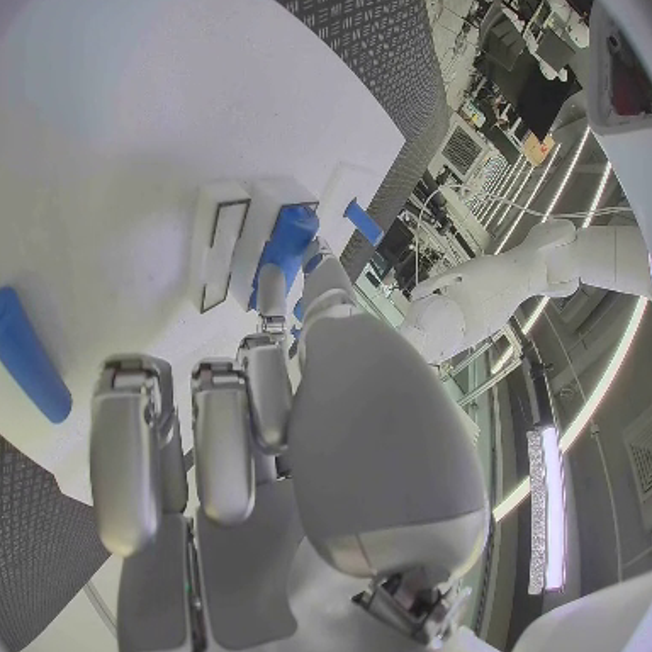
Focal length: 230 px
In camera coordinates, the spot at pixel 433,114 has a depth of 0.294 metres.
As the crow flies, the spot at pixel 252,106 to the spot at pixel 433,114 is 0.361 metres.
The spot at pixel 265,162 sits 0.103 metres from the camera.
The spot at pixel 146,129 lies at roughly 0.048 metres from the camera.
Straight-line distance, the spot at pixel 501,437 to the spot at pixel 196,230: 3.067 metres.
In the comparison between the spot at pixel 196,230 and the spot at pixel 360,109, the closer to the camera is the spot at pixel 196,230.
